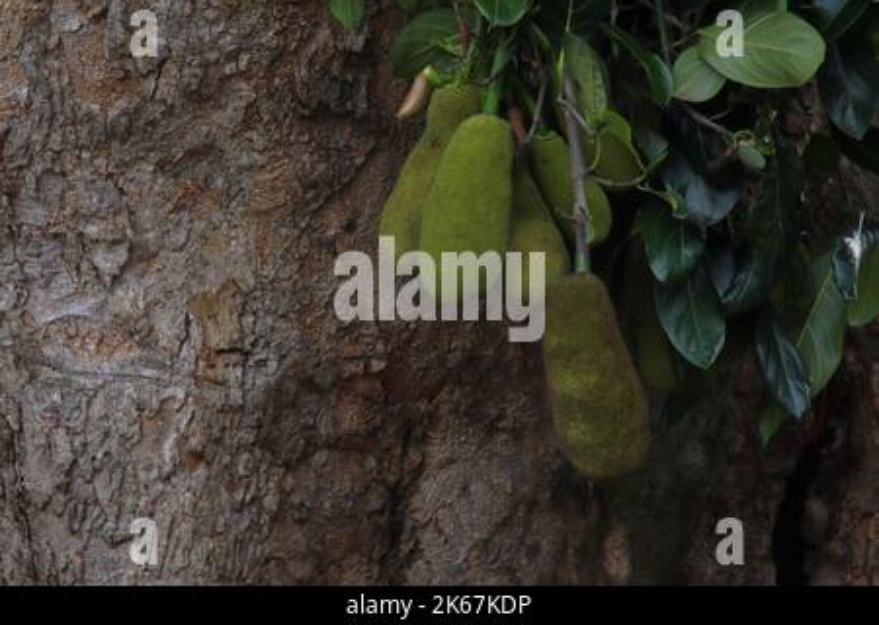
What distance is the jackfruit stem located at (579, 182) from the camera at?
From the lens, the jackfruit stem located at (579, 182) is about 2.26 metres away.

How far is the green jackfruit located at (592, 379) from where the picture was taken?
In this image, the depth of the green jackfruit located at (592, 379) is roughly 2.22 metres.

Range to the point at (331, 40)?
The point at (331, 40) has a depth from the camera of 2.57 metres.

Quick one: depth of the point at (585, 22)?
The point at (585, 22) has a depth from the camera of 2.41 metres.

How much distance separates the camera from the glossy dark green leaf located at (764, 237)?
The glossy dark green leaf located at (764, 237) appears at a camera distance of 2.48 metres.

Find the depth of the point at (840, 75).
Measured from the camera, the point at (840, 75) is 2.48 metres away.

